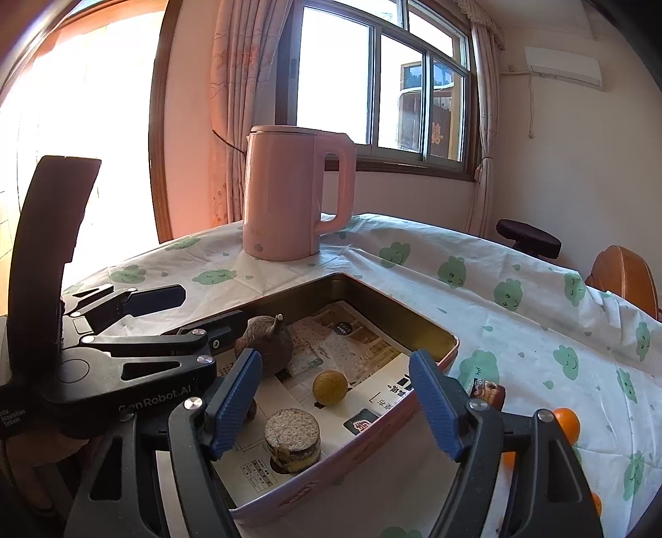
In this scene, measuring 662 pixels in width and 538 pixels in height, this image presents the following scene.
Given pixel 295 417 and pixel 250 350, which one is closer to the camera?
pixel 250 350

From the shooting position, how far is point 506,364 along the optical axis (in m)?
0.204

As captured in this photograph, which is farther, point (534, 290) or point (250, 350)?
point (534, 290)

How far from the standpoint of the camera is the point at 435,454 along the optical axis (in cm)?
13.6

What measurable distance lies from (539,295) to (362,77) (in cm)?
147.0

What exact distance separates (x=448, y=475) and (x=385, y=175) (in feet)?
4.881

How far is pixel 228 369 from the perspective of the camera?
199mm

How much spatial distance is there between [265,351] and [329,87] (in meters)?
1.392

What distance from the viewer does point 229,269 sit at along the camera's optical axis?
0.366 meters

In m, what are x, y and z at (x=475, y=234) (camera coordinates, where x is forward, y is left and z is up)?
(2.011, -1.275, 0.458)

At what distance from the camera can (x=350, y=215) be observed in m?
0.387

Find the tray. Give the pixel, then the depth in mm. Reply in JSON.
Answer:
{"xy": [418, 327], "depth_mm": 210}

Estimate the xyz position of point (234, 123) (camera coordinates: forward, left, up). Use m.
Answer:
(0.748, 0.368, 0.595)

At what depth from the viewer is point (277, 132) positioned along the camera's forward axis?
0.311 m

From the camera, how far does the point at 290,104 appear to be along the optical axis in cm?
92.9

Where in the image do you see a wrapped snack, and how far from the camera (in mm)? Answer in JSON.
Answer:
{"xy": [488, 391], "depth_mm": 147}

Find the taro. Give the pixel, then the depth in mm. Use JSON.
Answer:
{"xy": [265, 344], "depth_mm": 177}

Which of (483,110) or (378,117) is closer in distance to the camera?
(378,117)

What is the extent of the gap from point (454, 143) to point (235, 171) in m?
1.871

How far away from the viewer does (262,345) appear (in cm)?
17.7
